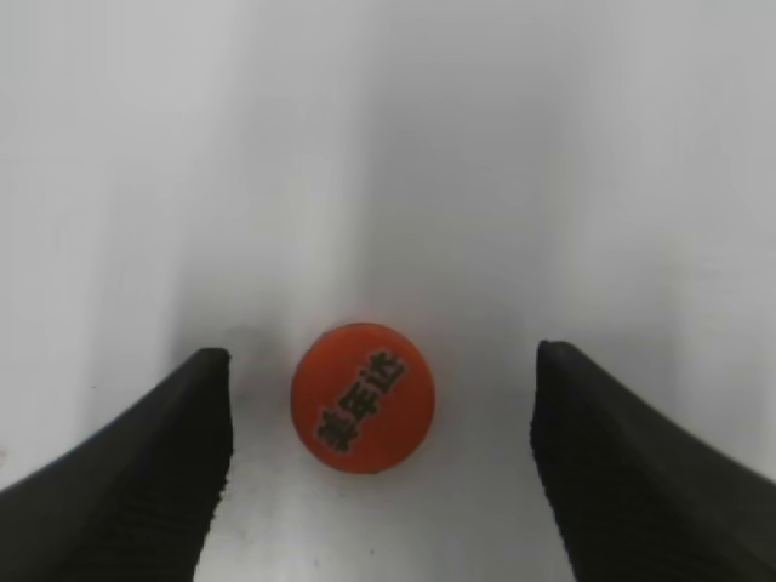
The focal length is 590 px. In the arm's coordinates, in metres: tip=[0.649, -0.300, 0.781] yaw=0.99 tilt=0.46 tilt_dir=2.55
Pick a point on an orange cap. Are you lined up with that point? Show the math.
Orange cap: pixel (361, 391)
Going straight down, the gripper lands at: (384, 393)
Gap right in the picture ≈ -0.005 m
Gap up in the picture ≈ 0.000 m
Picture right, in the arm's axes = (cos(yaw), sin(yaw)) = (cos(0.99), sin(0.99)) = (0.549, 0.836)
Picture up, in the arm's axes = (-sin(yaw), cos(yaw)) = (-0.836, 0.549)
Move = gap right × picture right + gap up × picture up = -0.005 × (0.549, 0.836) + 0.000 × (-0.836, 0.549) = (-0.003, -0.004) m
New position = tip + move = (0.649, -0.300) + (-0.003, -0.004) = (0.646, -0.304) m
Length of the move = √((-0.003)² + (-0.004)²) = 0.005 m
Lined up (within 0.02 m)? 0.005 < 0.02, so yes
